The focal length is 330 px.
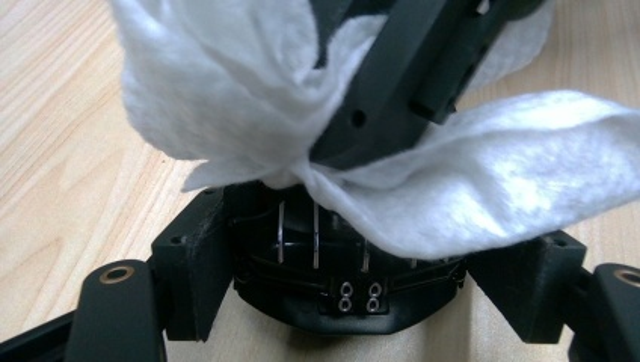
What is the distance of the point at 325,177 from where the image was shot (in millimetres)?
60

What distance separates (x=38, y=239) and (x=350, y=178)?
131 millimetres

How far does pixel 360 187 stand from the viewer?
6.3cm

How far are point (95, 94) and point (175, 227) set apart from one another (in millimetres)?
137

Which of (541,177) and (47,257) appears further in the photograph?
(47,257)

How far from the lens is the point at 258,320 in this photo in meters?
0.11

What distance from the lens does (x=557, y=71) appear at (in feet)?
0.50

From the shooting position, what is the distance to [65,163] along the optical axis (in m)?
0.14

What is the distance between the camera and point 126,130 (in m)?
0.15

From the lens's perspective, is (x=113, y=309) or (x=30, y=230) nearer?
(x=113, y=309)

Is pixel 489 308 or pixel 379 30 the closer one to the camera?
pixel 379 30

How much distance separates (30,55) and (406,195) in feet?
0.72

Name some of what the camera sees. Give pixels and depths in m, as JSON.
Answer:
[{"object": "wipe", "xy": [489, 172], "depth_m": 0.057}]

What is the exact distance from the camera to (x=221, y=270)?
7.1 cm

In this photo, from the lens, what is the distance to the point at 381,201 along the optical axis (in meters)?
0.06

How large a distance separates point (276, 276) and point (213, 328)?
48 mm

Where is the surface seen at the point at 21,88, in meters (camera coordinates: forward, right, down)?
(0.165, -0.151, -0.047)

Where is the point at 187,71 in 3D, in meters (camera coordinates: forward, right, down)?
(0.045, -0.018, -0.015)
